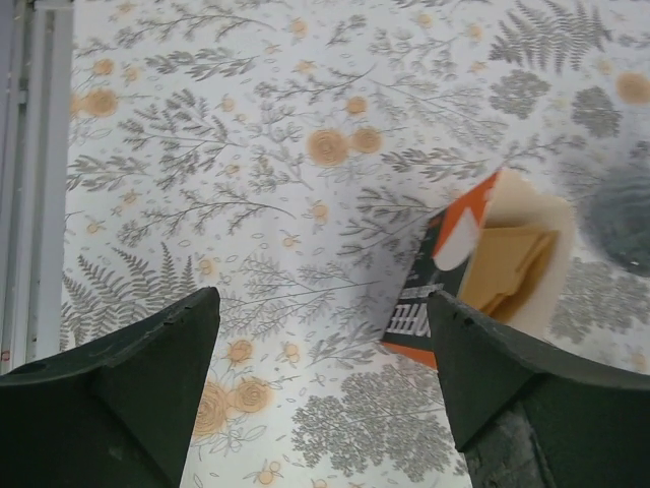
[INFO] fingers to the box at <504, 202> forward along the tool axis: 5.2 in.
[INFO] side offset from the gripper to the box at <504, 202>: Right 5.2 in.
